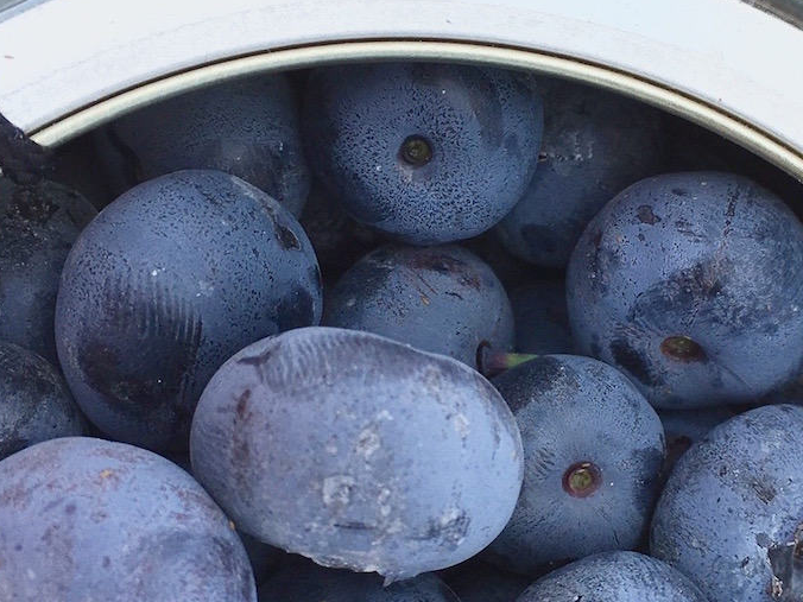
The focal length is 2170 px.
camera-to-spot at (574, 146) distance (mm) ... 154
camera-to-blueberry at pixel (359, 452) distance (mm) ... 123
camera-to-spot at (619, 314) distance (mm) ... 147
camera-to-spot at (718, 540) distance (mm) ... 139
camera-to-spot at (423, 103) distance (mm) ... 143
measured distance the blueberry at pixel (359, 452) to the spot at (718, 540) (mm) ... 27
the spot at (619, 314) to the spot at (574, 146) dist (mm) ... 14
